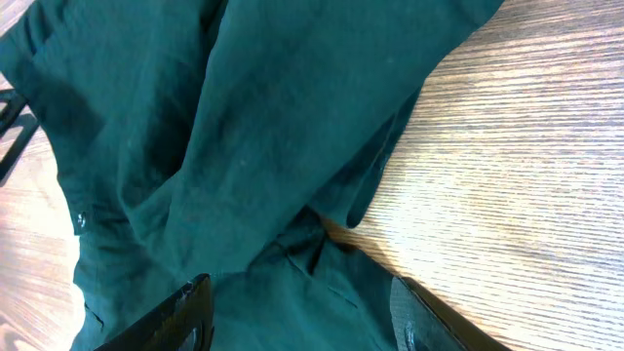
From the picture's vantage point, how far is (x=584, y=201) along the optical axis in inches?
5.39

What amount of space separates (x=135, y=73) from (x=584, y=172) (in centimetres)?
30.6

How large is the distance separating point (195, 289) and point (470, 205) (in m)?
0.136

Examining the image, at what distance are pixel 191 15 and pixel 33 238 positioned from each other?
40.5 cm

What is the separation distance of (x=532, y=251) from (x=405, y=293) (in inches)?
4.14

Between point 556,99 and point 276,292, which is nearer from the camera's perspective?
point 556,99

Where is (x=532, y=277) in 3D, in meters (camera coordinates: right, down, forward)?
(0.108, 0.050, 0.151)

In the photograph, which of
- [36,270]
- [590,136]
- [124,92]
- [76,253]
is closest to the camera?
[590,136]

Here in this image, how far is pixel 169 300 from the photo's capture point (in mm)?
73

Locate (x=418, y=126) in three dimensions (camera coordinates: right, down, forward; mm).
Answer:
(57, -25, 165)

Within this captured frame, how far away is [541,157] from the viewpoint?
0.142 m

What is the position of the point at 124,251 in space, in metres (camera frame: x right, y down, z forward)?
(-0.186, 0.077, 0.316)

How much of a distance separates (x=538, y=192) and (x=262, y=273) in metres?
0.170

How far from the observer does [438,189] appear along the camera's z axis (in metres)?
0.165

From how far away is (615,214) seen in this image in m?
0.133

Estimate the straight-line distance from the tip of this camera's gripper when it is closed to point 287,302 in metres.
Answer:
0.131

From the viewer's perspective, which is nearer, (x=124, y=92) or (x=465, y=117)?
(x=465, y=117)

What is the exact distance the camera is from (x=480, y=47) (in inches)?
5.74

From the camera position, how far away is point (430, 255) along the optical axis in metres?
0.173

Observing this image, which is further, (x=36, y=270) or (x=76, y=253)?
(x=36, y=270)

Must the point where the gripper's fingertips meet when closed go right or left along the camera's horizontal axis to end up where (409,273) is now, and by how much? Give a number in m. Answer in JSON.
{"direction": "right", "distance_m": 0.057}

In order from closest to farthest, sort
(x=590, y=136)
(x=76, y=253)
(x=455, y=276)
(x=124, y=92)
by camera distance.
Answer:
(x=590, y=136) → (x=455, y=276) → (x=124, y=92) → (x=76, y=253)

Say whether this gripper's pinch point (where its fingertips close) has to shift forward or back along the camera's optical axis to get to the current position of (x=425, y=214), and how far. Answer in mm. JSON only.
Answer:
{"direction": "forward", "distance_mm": 76}

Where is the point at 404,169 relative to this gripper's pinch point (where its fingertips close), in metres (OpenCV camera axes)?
(0.052, -0.038, 0.077)

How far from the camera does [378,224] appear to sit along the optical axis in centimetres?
18.4

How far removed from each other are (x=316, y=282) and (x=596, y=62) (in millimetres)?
177

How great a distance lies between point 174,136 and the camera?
24.9 cm
